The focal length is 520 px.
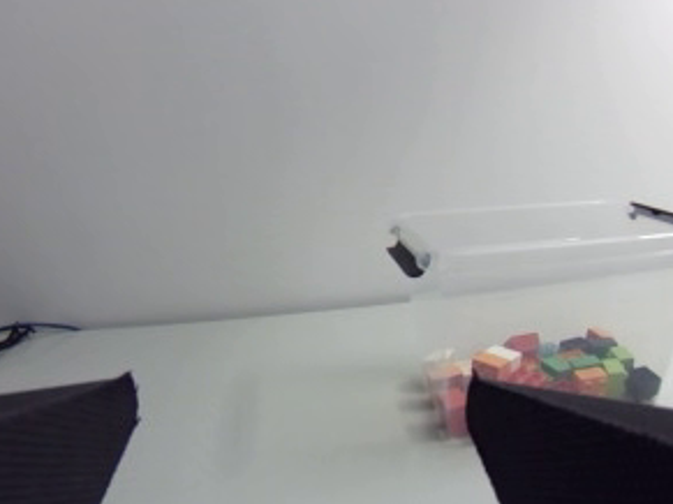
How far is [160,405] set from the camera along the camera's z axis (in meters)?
0.528

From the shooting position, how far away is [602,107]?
0.801 meters

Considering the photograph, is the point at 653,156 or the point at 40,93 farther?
the point at 653,156

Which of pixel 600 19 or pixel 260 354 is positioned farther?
pixel 600 19

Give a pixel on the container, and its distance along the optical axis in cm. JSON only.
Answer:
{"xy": [553, 250], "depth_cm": 36.8}

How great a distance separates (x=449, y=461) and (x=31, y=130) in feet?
2.428

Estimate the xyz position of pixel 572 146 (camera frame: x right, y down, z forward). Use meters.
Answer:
(0.399, -0.176, 0.810)

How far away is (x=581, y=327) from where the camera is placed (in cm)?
40.2

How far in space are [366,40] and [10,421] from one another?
0.764 meters

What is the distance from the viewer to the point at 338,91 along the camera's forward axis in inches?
29.55

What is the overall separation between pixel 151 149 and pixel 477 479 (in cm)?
62.5

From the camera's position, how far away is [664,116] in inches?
32.22

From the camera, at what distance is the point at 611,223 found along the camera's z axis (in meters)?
0.548

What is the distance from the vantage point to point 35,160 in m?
0.716

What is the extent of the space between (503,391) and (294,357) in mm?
567

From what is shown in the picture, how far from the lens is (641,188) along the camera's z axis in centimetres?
84.2

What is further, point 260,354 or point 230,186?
point 230,186

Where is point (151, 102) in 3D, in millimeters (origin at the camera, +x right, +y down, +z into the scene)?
(-272, -222, 721)
